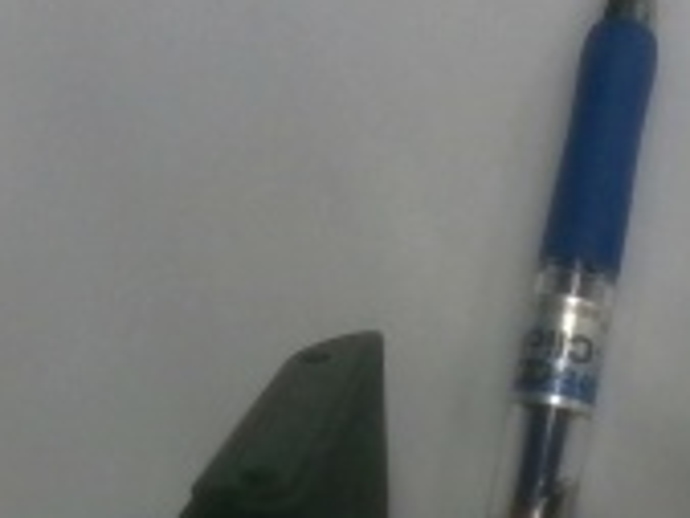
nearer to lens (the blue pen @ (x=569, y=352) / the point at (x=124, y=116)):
the blue pen @ (x=569, y=352)
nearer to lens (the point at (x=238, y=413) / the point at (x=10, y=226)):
the point at (x=238, y=413)
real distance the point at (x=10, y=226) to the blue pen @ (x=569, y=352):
9.5 centimeters
